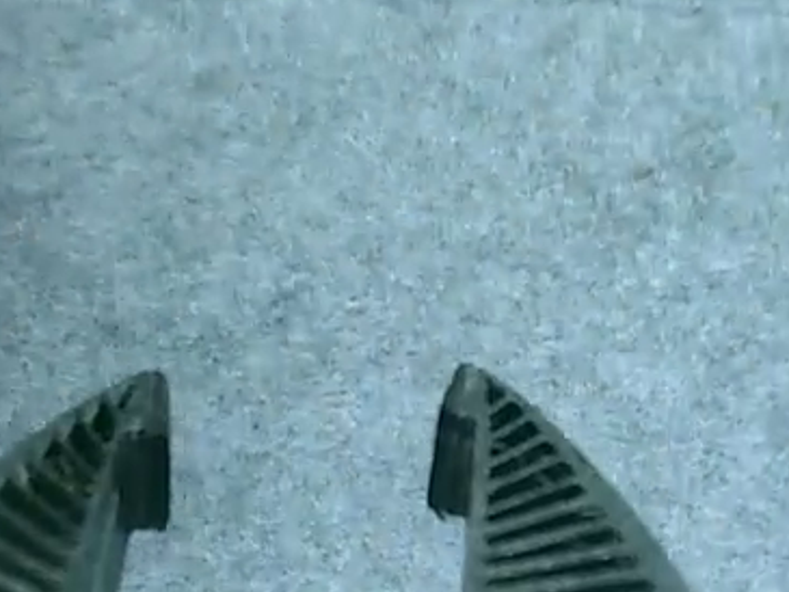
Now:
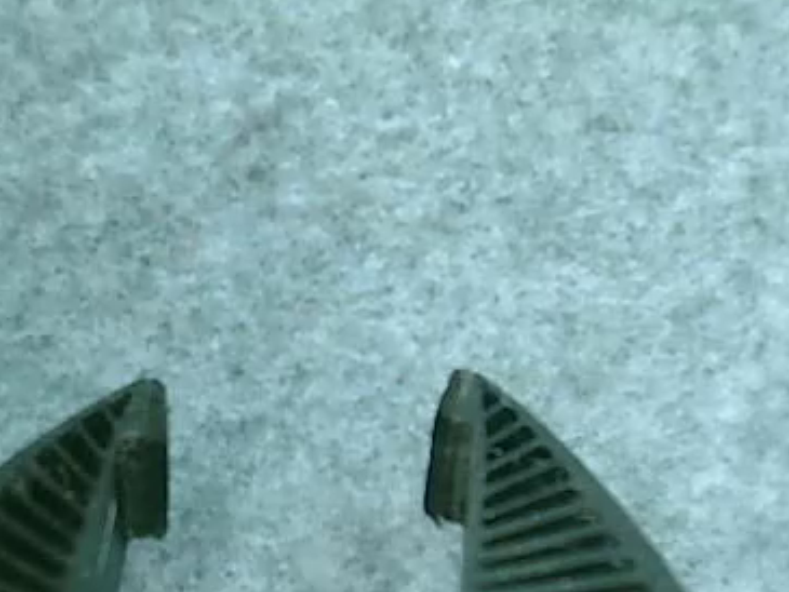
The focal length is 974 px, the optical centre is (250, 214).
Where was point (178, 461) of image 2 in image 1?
[217, 474]
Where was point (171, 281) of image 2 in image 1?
[226, 376]
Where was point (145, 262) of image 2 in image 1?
[214, 364]
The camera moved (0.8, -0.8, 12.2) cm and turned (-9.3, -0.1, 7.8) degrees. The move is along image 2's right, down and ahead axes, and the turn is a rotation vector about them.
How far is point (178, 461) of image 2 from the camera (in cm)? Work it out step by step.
Same point in image 1: (217, 474)
Lens distortion: small
With the camera's turn undone = (217, 474) rotated by (9.3, 0.1, -7.8) degrees = (244, 313)
Shift in y = 313 - 461 = -148 px
Pixels from centre = 313 - 214 = 99 px
Depth = (focal length * move down - pixels from centre * move ahead) / shift = (974 * (-0.8) - 99 * 12.2) / (-148) = (-779.2 - 1207.8) / (-148) = -1987 / (-148) = 13.4 cm
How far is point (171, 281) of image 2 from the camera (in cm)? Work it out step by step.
Same point in image 1: (226, 376)
Lens distortion: small
With the camera's turn undone = (226, 376) rotated by (9.3, 0.1, -7.8) degrees = (239, 219)
Shift in x = 239 - 171 = 68 px
Pixels from centre = 239 - 250 = -11 px
Depth = (focal length * move right - pixels from centre * move ahead) / shift = (974 * 0.8 - (-11) * 12.2) / 68 = (779.2 - (-134.2)) / 68 = 913.4 / 68 = 13.4 cm
